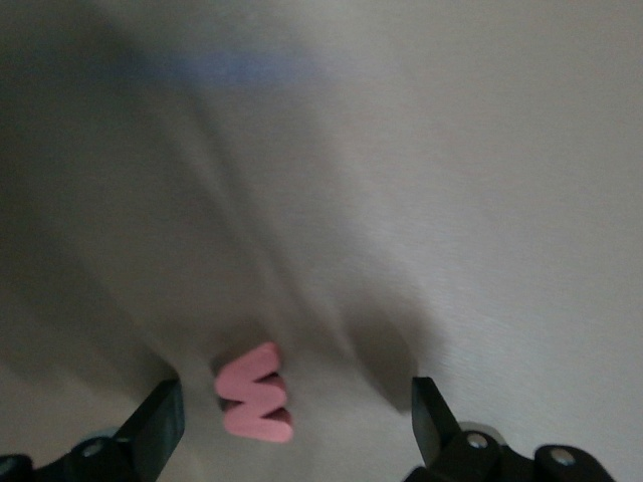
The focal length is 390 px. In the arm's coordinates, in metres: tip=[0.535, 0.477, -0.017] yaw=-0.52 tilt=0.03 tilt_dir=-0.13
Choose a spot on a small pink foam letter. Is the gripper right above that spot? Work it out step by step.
Small pink foam letter: pixel (255, 394)
Where the gripper would land: (298, 384)
Offset right in the picture ≈ -0.015 m
Offset up in the picture ≈ 0.006 m (measured in the arm's xy plane; from this camera angle, the point appears below the landing spot)
Picture right, in the arm's axes = (cos(yaw), sin(yaw)) = (cos(-0.52), sin(-0.52)) = (0.868, -0.497)
Picture up, in the arm's axes = (-sin(yaw), cos(yaw)) = (0.497, 0.868)
Move = offset right × picture right + offset up × picture up = -0.015 × (0.868, -0.497) + 0.006 × (0.497, 0.868) = (-0.010, 0.013) m
Goal = tip + move = (0.535, 0.477) + (-0.010, 0.013) = (0.525, 0.490) m
Length of the move = √((-0.010)² + 0.013²) = 0.016 m
Lined up (within 0.02 m)? 0.016 < 0.02, so yes
